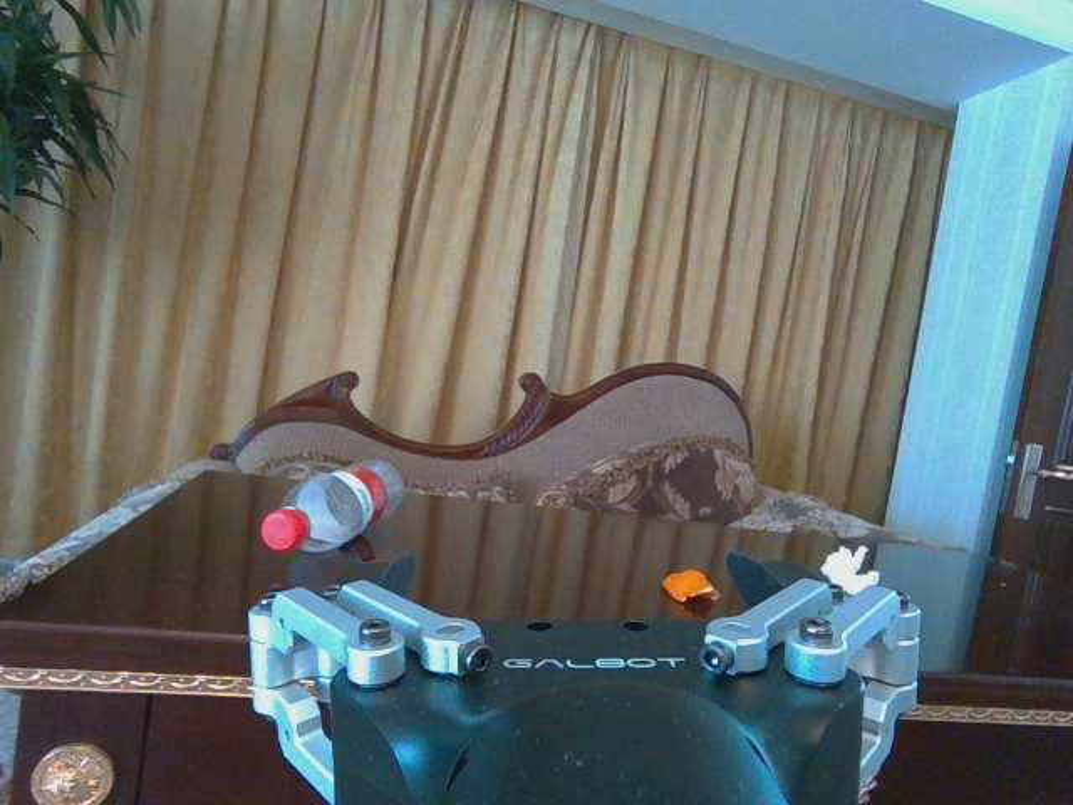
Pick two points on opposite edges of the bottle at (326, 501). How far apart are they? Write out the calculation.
Actual span ~ 6.7 cm
Opposite edges: (311, 476), (350, 539)
Apparent span = sqrt((350 - 311)**2 + (539 - 476)**2) = 74 px
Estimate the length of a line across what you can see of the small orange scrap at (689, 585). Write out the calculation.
Actual span ~ 4.3 cm
Opposite edges: (663, 588), (709, 583)
Apparent span = sqrt((709 - 663)**2 + (588 - 583)**2) = 46 px
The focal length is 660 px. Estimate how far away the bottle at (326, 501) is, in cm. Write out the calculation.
Depth = focal length * actual span / apparent span = 660 * 6.7 / 74 = 59.8 cm
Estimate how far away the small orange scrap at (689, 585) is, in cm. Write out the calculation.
Depth = focal length * actual span / apparent span = 660 * 4.3 / 46 = 61.7 cm
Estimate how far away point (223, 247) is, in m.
2.318
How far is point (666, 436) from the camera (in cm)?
211.3
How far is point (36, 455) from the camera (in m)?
2.211
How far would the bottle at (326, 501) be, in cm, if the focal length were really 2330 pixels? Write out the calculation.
Depth = focal length * actual span / apparent span = 2330 * 6.7 / 74 = 211.0 cm
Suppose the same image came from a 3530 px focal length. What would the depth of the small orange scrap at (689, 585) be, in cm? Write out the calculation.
Depth = focal length * actual span / apparent span = 3530 * 4.3 / 46 = 330.0 cm
